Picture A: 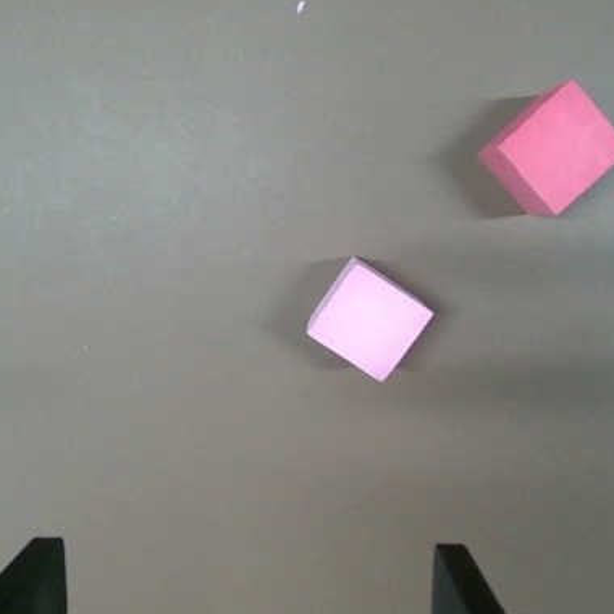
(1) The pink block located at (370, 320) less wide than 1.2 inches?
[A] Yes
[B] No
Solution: B
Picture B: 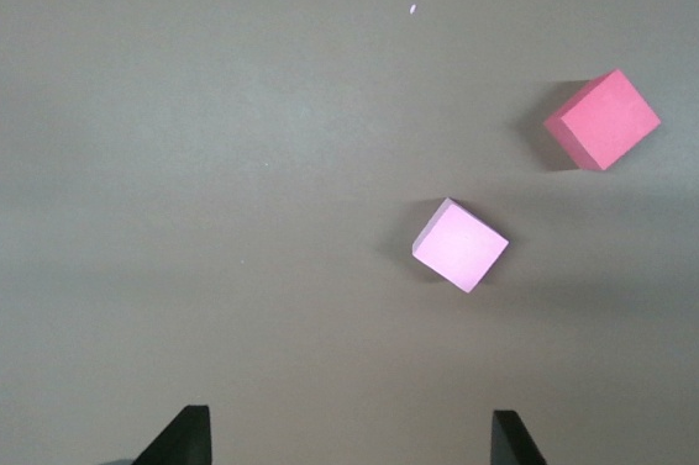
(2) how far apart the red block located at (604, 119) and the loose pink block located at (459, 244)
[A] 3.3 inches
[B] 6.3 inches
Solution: B
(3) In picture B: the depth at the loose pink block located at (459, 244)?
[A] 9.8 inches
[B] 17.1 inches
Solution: B
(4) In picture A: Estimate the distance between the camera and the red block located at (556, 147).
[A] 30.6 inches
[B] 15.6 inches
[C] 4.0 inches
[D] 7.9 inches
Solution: B
